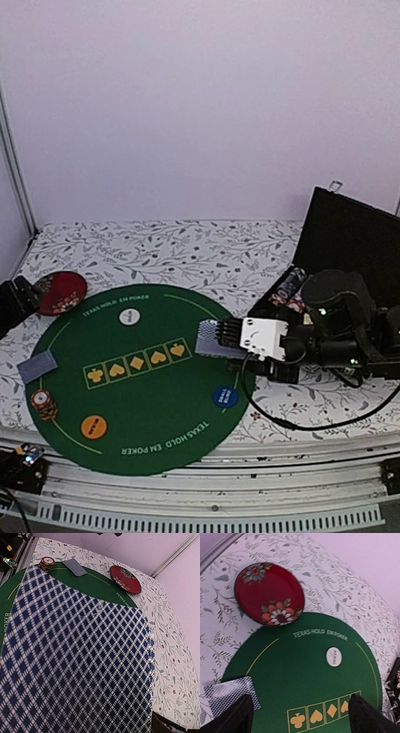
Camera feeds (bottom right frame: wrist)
tool-frame planar fingertip move to the red disc located at [270, 593]:
Left 2.6 in; up 1.3 in.
depth to the red disc located at [270, 593]:
11.5 in.
